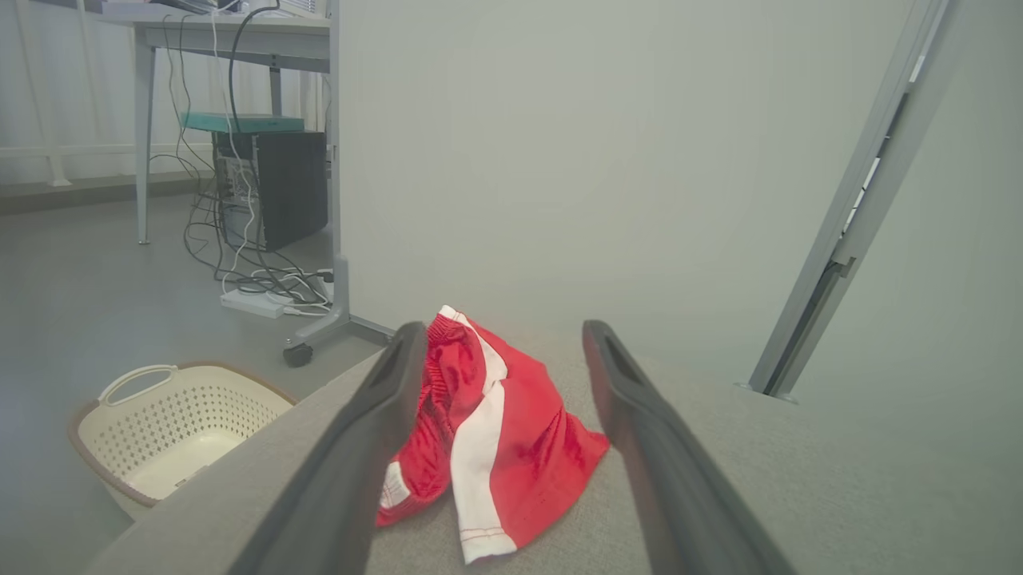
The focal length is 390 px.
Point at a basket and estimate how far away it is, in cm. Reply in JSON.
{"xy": [147, 438], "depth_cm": 62.3}
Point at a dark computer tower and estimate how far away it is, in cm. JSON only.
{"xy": [285, 154], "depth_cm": 155.9}
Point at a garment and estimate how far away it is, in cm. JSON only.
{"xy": [499, 444], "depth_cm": 26.7}
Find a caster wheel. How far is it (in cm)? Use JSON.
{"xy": [296, 354], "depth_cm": 96.3}
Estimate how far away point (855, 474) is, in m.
0.323
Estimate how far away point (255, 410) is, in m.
0.687
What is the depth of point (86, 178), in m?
1.777
